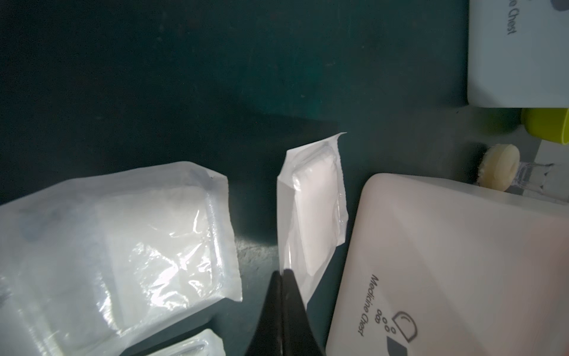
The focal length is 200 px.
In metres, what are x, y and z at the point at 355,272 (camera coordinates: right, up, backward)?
(0.069, -0.086, -0.186)

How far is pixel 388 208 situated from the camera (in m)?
0.161

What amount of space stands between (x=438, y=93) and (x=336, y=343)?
0.273 meters

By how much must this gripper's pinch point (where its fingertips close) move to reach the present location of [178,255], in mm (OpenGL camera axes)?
(-62, 4, -25)

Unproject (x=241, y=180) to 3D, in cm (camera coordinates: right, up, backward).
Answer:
(-2.6, -0.4, -13.2)

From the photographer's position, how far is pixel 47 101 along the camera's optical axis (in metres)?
0.083

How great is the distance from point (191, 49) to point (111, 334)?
0.153 meters

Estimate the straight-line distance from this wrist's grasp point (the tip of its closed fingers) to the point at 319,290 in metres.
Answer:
0.121

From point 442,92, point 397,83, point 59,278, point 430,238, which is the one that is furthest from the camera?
point 442,92

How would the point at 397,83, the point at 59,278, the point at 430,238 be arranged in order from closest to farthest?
1. the point at 59,278
2. the point at 430,238
3. the point at 397,83

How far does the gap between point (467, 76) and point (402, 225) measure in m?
0.212

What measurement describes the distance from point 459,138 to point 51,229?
0.387 metres

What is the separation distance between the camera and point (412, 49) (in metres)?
0.182

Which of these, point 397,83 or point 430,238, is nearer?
point 430,238

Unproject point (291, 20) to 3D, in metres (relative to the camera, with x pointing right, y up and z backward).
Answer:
(0.006, 0.089, -0.124)

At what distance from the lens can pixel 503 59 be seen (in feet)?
0.664

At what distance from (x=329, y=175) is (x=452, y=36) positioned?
20.1 cm

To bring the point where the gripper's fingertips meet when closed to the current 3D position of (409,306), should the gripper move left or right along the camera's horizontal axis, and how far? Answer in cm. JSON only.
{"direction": "right", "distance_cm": 9.1}

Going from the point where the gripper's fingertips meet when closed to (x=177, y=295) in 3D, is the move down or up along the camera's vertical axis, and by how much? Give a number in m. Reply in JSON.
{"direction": "down", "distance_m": 0.022}

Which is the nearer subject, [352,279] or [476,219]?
[476,219]

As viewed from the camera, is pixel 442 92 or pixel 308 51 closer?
pixel 308 51

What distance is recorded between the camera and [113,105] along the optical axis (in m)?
0.094

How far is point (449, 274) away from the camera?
0.123m

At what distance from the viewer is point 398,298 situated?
0.487 feet

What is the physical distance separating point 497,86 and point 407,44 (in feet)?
0.430

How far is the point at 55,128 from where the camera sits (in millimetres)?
86

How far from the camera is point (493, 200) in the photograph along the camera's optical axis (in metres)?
0.116
